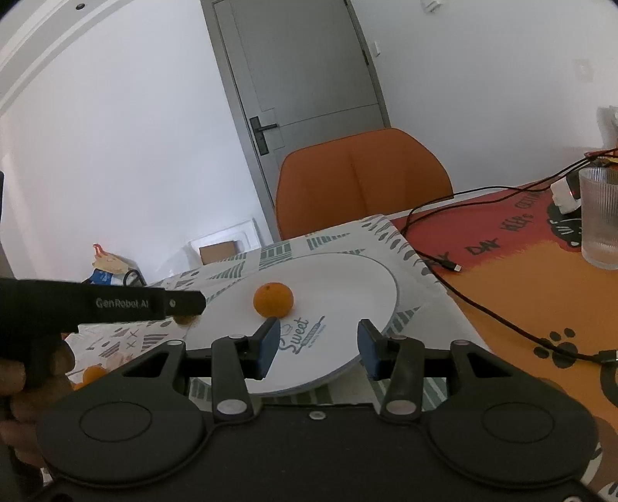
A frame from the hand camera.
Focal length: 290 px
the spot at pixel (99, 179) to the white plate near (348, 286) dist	209.0 centimetres.
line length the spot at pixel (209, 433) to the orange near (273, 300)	25.7 centimetres.
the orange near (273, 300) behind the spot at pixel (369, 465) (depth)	26.2 centimetres.
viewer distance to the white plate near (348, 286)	30.5 centimetres.
